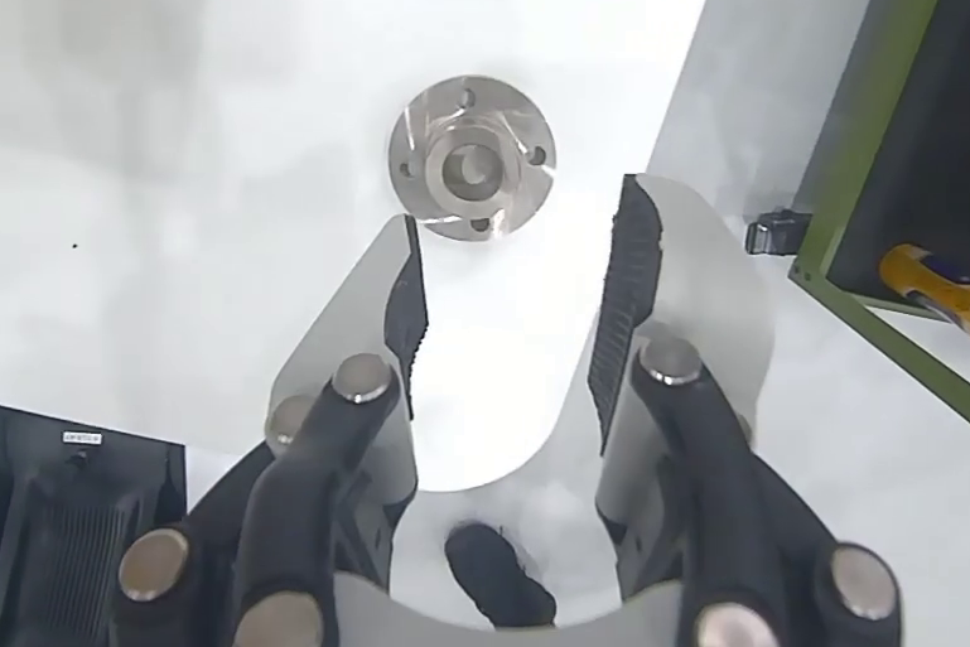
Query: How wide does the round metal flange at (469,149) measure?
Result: It's about 5.6 centimetres across.
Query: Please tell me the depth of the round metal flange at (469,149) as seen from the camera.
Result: Depth: 19.6 centimetres.
